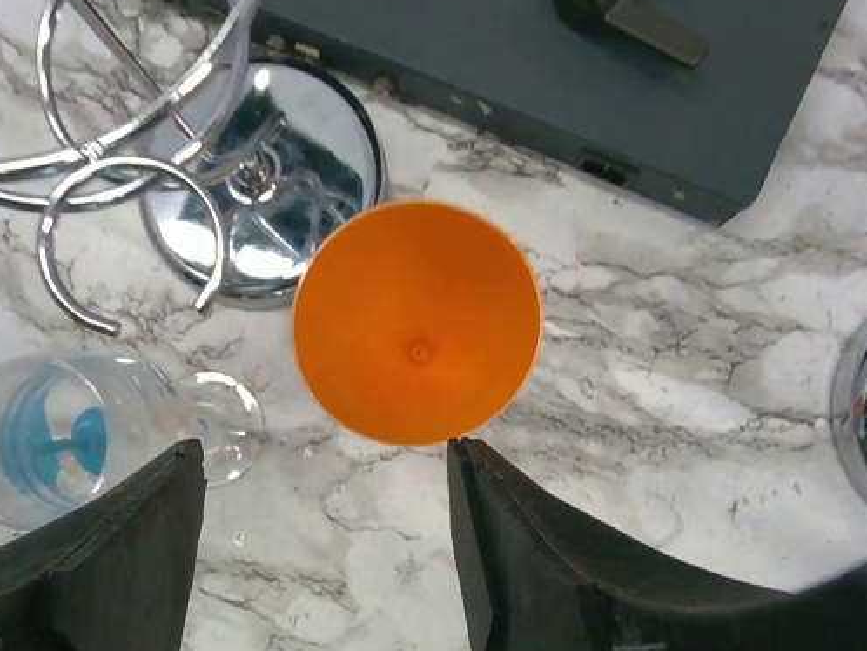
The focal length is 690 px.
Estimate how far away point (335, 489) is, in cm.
39.1
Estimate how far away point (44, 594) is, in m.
0.074
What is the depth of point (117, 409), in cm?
23.4
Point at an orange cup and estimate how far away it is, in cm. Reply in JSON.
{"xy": [416, 314], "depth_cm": 32.0}
